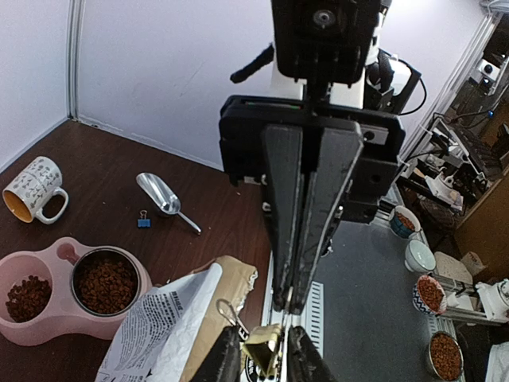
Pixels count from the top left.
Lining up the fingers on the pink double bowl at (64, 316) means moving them 29.1 cm to the left and 19.1 cm down.
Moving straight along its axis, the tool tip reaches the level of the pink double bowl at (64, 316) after 13.1 cm.
